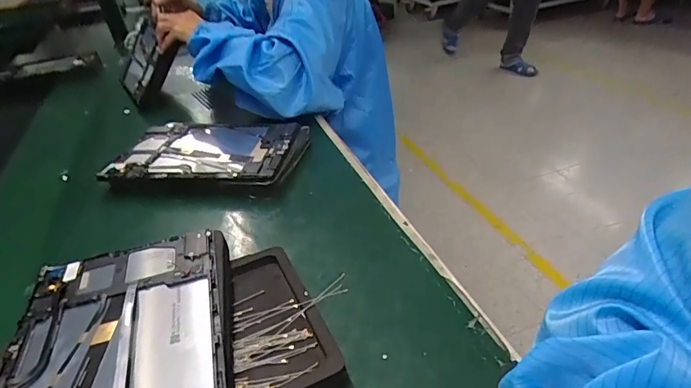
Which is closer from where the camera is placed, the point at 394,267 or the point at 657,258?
the point at 657,258

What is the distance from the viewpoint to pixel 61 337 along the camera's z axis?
324 mm

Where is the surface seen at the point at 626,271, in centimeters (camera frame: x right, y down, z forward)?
(16.1, 4.4, 24.8)

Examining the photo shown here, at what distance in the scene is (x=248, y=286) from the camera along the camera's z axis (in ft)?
1.31

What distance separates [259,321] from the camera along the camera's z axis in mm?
363

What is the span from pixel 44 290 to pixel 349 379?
0.869 ft

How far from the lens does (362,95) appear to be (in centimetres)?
93.7

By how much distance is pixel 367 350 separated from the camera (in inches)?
13.43

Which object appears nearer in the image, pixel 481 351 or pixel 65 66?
pixel 481 351

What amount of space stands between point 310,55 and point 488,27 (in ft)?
6.97

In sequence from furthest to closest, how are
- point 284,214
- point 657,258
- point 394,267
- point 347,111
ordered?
point 347,111 > point 284,214 > point 394,267 > point 657,258

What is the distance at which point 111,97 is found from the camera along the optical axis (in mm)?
909

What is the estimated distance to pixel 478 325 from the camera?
0.35 m

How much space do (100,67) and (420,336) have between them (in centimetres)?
109.6

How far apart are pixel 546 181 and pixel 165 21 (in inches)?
54.87

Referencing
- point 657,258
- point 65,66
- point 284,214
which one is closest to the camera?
point 657,258

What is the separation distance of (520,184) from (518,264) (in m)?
0.27

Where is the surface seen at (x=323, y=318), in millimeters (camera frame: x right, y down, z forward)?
(-18, 101, 354)

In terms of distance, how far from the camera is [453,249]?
1.50m

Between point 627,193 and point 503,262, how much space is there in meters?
0.75

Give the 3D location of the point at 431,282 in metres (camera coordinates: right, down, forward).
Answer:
(0.079, 0.080, 0.398)

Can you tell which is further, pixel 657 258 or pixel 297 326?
pixel 297 326

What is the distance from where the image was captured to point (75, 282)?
372 mm
